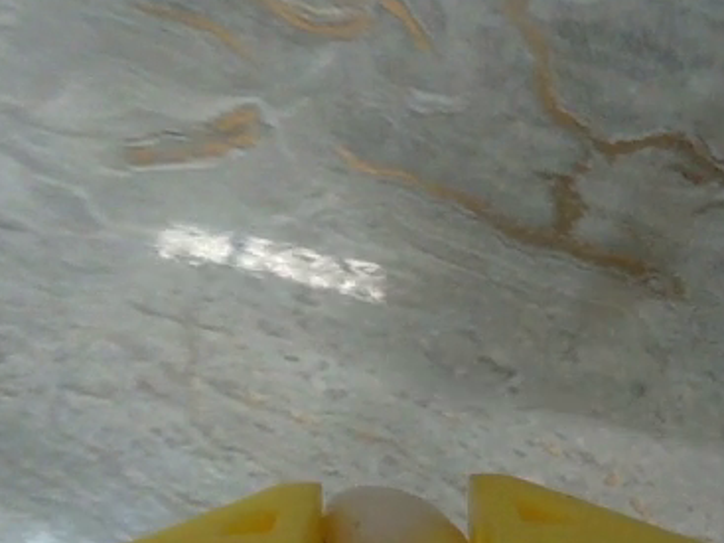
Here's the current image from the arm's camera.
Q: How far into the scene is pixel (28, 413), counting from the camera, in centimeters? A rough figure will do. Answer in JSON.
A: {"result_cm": 15}
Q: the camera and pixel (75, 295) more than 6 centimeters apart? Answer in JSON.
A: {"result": true}
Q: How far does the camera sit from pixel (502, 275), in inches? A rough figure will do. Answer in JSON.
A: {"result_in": 4}
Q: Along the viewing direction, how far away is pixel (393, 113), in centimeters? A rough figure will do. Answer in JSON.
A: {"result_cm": 10}
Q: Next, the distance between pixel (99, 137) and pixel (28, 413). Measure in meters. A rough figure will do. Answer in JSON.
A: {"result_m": 0.06}
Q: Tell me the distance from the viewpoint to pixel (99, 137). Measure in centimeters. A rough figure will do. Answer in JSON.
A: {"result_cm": 12}
